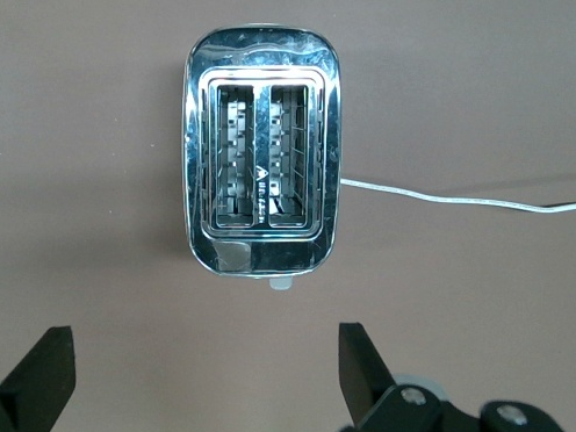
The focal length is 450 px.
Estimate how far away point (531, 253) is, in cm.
63.6
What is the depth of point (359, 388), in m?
0.129
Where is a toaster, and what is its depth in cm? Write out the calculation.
Pixel: (259, 162)
Endpoints: (262, 26), (262, 275)
Span in pixels = 275 - 26 = 249 px
Actual span ≈ 24.4 cm
Distance from the camera = focal length × actual span / span in pixels = 450 × 24.4 / 249 = 44.1 cm
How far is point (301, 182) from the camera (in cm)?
47.3
